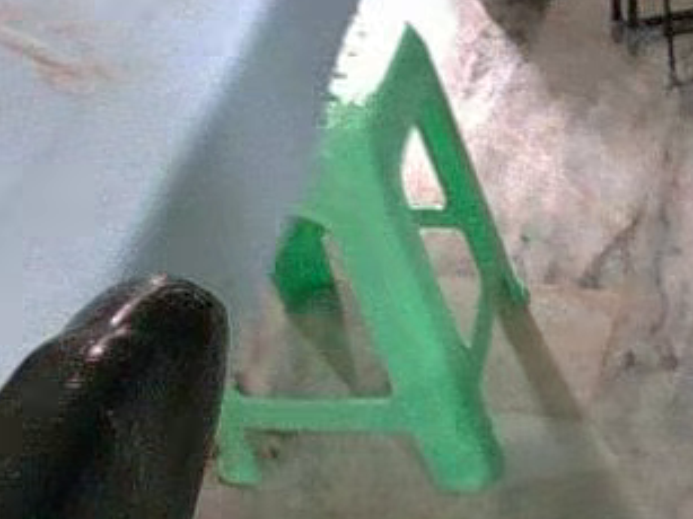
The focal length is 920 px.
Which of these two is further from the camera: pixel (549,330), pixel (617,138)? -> Pixel (617,138)
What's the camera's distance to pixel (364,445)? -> 927 mm
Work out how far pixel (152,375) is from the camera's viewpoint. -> 83 mm
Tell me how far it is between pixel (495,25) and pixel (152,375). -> 1455 mm
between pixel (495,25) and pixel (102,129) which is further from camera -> Pixel (495,25)
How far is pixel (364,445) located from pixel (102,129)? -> 763 mm
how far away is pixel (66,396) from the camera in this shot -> 74 mm
